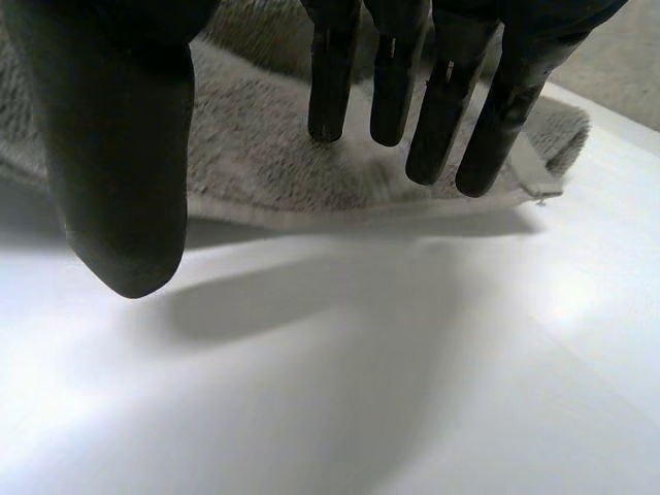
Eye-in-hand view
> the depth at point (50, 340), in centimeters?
11.8 centimeters.
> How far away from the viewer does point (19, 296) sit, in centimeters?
12.6 centimeters.
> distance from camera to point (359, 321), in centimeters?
14.1 centimeters.
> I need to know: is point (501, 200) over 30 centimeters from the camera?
No.
